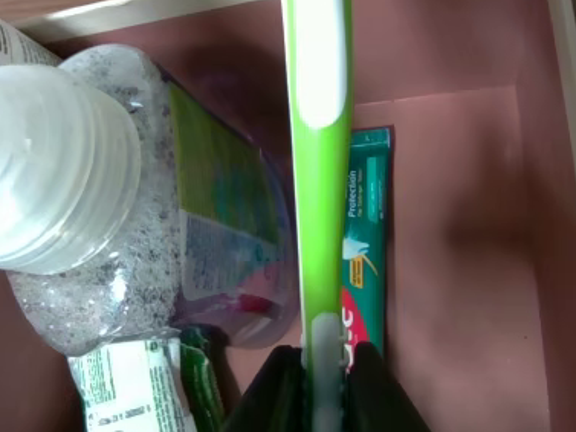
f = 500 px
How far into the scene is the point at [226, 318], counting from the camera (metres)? 0.147 m
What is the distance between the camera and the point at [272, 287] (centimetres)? 16.6 cm
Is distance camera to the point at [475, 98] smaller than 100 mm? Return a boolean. False
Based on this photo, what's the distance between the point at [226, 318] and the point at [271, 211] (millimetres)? 42 mm
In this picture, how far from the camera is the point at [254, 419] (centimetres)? 6.9 cm
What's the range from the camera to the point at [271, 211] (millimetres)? 173 mm
